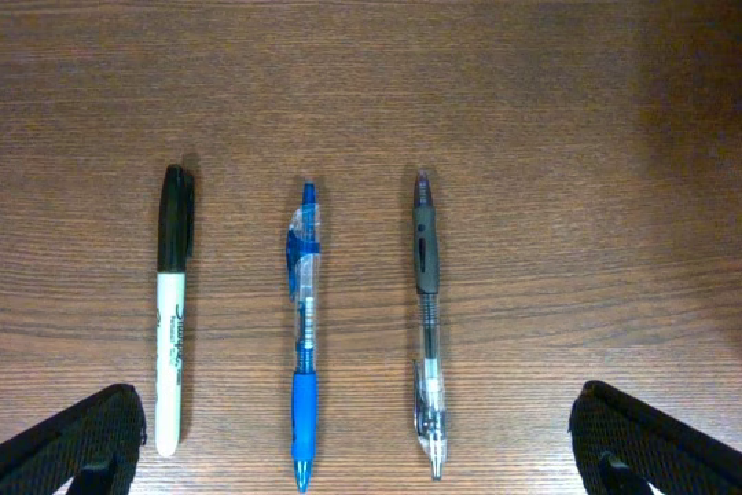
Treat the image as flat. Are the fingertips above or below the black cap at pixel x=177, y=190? The fingertips appear below the black cap at pixel x=177, y=190 in the image.
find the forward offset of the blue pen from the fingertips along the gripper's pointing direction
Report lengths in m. Approx. 0.118 meters.
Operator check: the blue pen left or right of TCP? I'd say left.
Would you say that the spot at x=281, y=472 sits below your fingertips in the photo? Yes.
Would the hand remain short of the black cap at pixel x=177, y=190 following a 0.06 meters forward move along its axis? Yes
